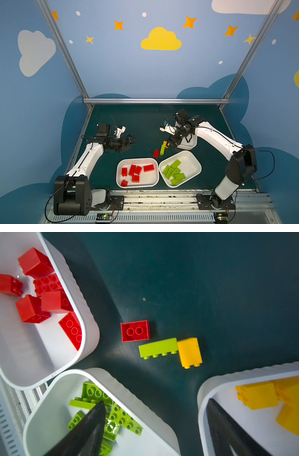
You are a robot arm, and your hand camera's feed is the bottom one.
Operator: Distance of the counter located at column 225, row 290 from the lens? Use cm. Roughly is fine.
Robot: 22 cm
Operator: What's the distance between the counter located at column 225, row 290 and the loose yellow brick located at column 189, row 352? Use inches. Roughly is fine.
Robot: 5 in
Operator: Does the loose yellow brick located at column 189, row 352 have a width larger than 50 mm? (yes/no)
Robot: no
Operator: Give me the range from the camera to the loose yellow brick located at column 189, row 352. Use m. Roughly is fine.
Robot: 0.20 m
